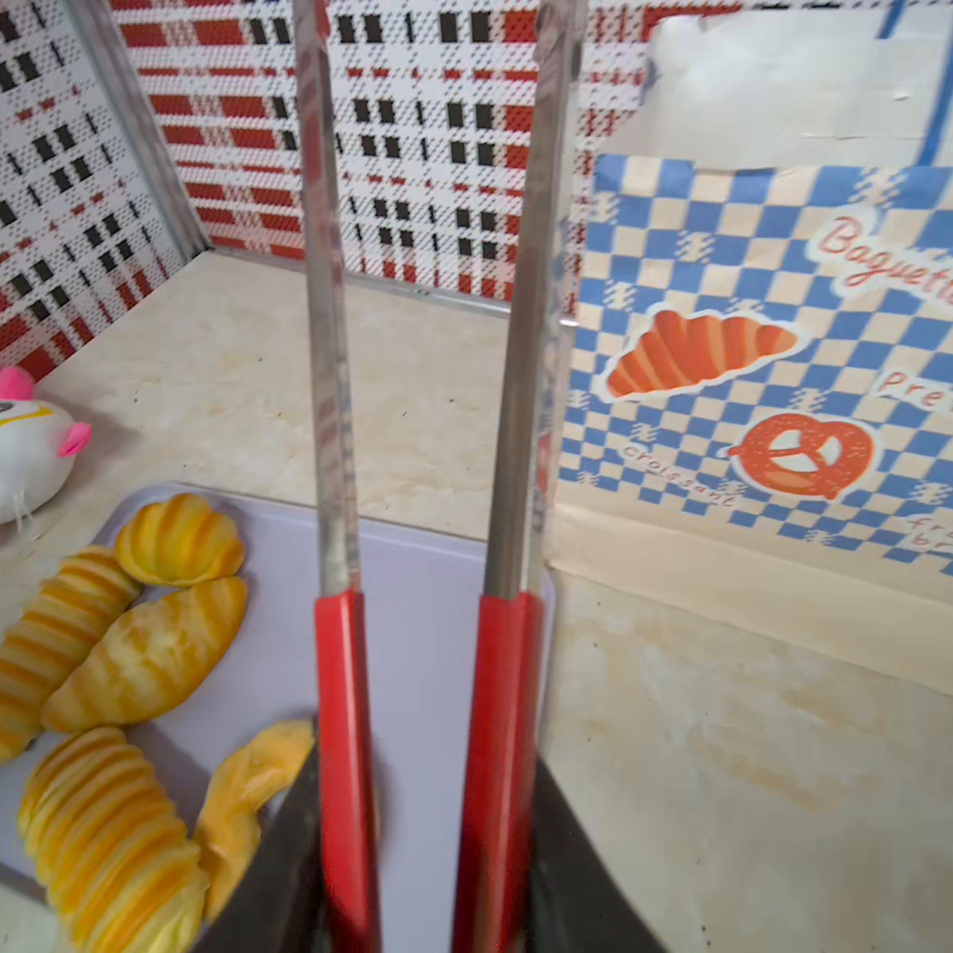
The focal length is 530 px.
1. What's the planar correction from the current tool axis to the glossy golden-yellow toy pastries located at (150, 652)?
left 171 millimeters, down 168 millimeters
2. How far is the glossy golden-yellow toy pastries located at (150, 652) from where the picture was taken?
344 millimeters
